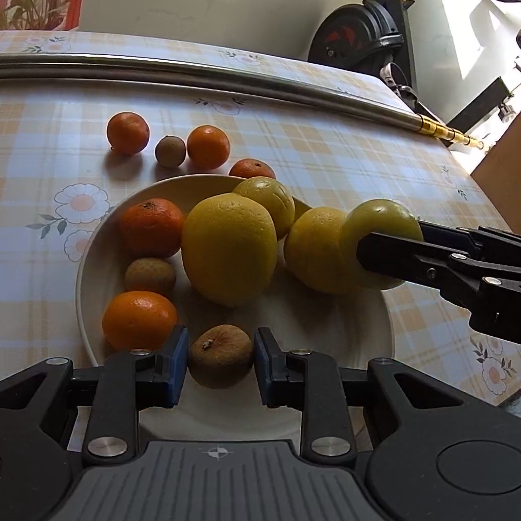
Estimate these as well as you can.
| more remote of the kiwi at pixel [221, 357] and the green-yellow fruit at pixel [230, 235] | The green-yellow fruit |
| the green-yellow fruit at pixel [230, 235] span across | 0.051 m |
